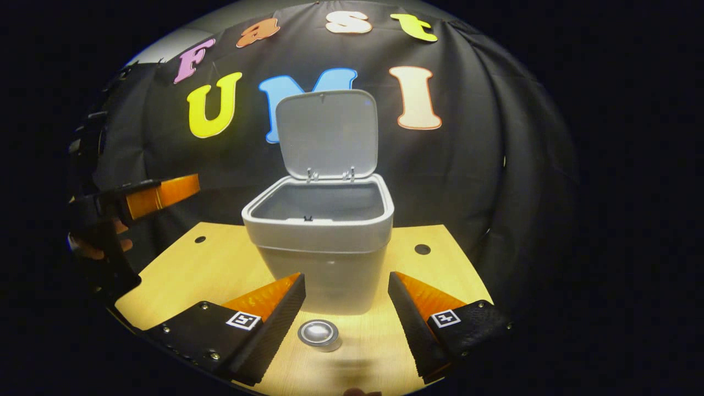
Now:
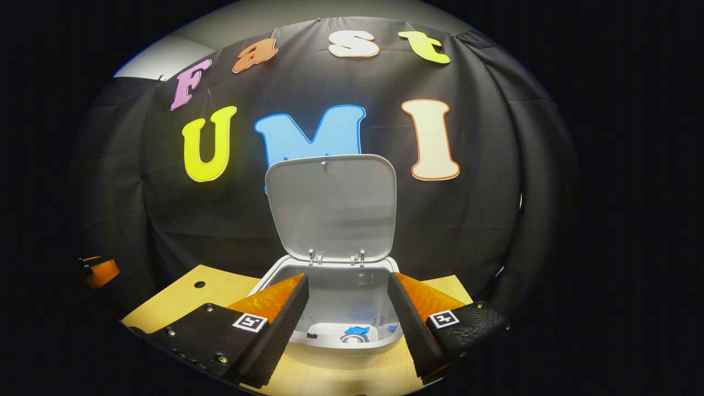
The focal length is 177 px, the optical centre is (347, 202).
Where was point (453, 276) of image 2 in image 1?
[442, 226]
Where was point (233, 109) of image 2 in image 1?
[239, 74]
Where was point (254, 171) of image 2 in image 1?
[257, 125]
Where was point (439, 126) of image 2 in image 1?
[423, 87]
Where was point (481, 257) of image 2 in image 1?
[467, 210]
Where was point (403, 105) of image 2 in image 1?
[391, 70]
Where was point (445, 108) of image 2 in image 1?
[429, 74]
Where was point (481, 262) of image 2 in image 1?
[468, 214]
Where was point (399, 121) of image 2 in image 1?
[386, 82]
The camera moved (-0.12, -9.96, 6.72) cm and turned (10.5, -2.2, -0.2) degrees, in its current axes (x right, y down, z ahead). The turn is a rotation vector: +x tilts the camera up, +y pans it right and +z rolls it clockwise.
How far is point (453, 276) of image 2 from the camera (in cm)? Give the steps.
Same point in image 1: (442, 226)
Lens distortion: too large to triangulate
Depth by eye: about 54.1 cm
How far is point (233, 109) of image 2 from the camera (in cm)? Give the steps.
Same point in image 1: (239, 74)
Lens distortion: too large to triangulate
Depth by eye: about 43.6 cm
